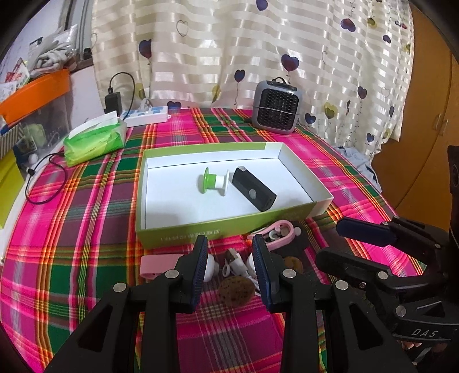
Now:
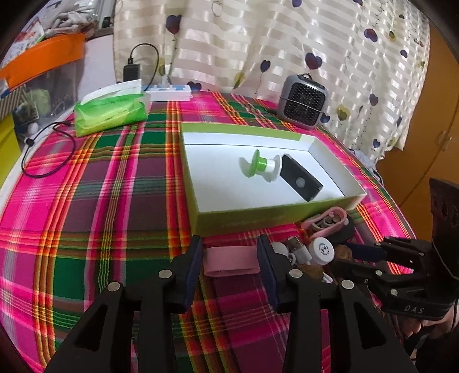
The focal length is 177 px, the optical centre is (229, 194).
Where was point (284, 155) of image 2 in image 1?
[237, 169]
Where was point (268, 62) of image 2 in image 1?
[242, 71]
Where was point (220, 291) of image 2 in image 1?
hidden
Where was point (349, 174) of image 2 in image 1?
[315, 178]
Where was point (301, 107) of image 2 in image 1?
[275, 113]
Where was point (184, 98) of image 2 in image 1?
[161, 120]
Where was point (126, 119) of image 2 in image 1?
[106, 149]
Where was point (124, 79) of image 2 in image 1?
[106, 108]
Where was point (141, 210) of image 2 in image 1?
[111, 228]
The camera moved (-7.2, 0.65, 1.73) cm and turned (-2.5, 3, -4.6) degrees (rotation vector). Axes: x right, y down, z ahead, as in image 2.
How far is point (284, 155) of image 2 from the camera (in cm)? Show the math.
In image 1: (237, 169)
Lens distortion: small
Corrected for the turn = (237, 169) rotated by (2.5, -3, 4.6) degrees = (230, 161)
Disparity in x = 230 - 284 = -54 px
Pixels from centre = 230 - 229 = 1 px
Depth = (focal length · move right - pixels from centre · move ahead) / disparity = (177 · (-7.2) - 1 · 1.73) / (-54) = (-1274.4 - 1.73) / (-54) = -1276.13 / (-54) = 23.6 cm
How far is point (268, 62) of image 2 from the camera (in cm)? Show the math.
In image 1: (242, 71)
Lens distortion: too large to triangulate
Depth ≈ 42.2 cm
